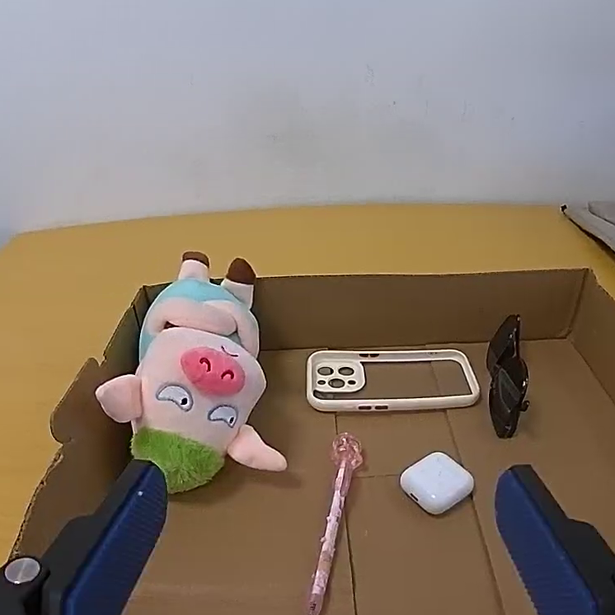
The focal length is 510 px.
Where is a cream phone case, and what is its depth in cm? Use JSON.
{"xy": [393, 381], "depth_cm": 46.1}
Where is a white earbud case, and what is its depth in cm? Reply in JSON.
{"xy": [436, 481], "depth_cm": 33.9}
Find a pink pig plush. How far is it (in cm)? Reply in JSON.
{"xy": [195, 393], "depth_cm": 32.8}
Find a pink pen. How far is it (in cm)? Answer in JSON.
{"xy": [335, 525], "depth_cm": 31.8}
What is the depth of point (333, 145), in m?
0.877
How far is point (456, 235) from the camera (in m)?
0.798
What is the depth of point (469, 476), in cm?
34.7
